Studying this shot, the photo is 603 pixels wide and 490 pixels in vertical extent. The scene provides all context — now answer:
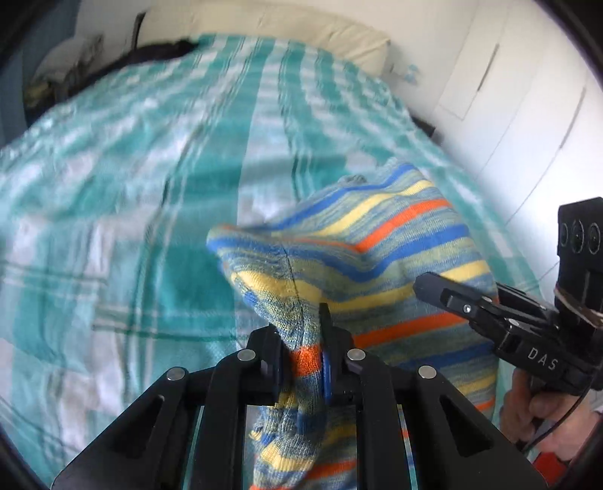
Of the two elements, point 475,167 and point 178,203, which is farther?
point 475,167

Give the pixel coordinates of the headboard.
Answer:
[263, 26]

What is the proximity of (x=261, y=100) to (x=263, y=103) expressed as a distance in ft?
0.133

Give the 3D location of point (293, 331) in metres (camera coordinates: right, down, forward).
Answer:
(-0.002, 0.033, 0.092)

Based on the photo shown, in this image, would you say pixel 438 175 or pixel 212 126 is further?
pixel 438 175

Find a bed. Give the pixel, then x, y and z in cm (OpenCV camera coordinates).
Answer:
(150,188), at (-19.2, -8.0, 25.0)

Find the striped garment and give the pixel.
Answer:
[377,256]

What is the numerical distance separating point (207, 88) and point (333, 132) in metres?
0.501

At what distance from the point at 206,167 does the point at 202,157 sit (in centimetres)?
3.8

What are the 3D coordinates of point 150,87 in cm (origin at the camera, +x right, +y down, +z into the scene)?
(-58.0, -63.8, 60.3)

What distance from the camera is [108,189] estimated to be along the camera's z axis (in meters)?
0.234

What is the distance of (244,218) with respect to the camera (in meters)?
0.261

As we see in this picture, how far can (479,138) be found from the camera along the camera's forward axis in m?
1.088

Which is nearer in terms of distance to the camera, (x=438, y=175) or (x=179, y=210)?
(x=179, y=210)

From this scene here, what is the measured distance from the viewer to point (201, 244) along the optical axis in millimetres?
223

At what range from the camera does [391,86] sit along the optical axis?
4.535 ft

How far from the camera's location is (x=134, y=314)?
0.528 feet

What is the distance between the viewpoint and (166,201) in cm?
24.7

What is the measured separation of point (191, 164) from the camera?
0.292 meters

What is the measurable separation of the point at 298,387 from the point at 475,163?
1.747 metres
